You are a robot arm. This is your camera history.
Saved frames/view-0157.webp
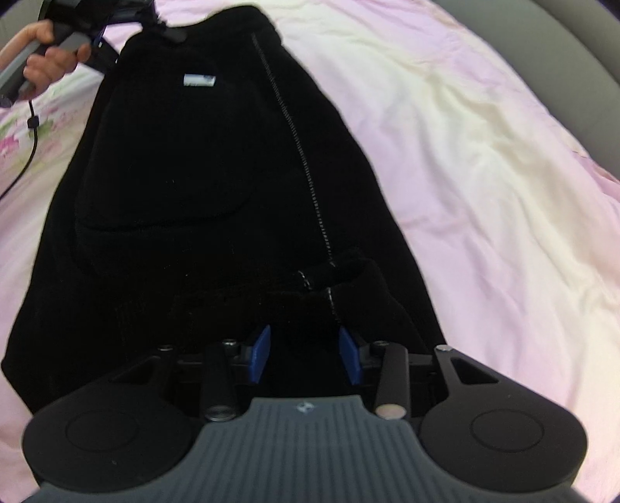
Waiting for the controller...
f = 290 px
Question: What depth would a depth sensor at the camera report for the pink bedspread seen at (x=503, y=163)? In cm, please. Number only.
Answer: 26.4

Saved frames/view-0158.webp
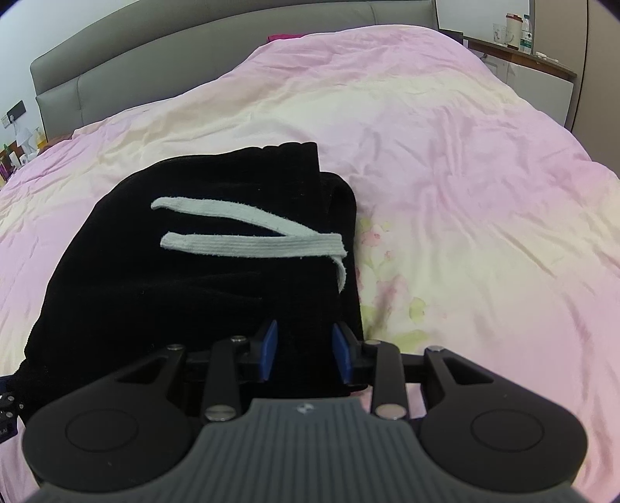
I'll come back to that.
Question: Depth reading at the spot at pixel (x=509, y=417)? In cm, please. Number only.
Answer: 4.7

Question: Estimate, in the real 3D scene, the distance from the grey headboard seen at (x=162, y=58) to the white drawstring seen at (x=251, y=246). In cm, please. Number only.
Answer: 112.4

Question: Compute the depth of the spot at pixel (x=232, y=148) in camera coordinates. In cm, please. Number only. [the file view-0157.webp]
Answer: 19.3

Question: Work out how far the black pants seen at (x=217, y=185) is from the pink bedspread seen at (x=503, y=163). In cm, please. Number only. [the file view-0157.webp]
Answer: 30.6

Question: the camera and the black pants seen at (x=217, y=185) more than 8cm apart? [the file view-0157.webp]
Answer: yes

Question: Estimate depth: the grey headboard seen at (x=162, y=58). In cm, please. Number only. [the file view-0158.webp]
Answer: 80.5

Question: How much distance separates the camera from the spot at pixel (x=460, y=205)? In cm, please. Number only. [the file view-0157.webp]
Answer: 24.2

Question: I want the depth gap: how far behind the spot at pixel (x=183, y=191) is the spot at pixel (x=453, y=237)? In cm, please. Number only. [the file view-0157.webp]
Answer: 5.3

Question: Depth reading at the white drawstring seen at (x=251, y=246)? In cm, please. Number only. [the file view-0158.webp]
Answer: 17.1

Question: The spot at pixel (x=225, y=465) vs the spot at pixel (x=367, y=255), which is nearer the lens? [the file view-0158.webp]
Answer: spot at pixel (x=225, y=465)

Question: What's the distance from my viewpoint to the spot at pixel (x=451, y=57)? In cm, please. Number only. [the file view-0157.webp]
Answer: 35.6

